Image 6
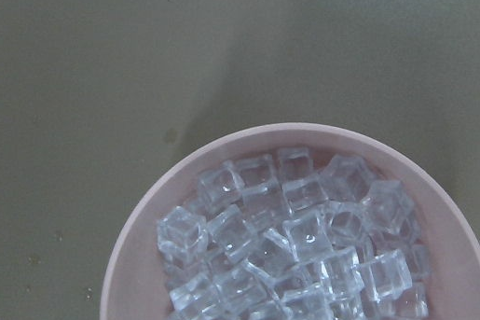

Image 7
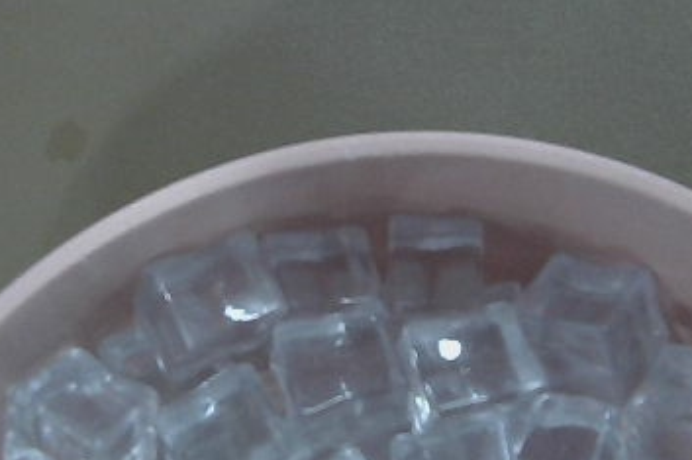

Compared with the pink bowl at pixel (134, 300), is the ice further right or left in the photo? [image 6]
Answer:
Right
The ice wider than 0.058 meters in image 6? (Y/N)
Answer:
N
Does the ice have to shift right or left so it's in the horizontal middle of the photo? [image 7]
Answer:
Left
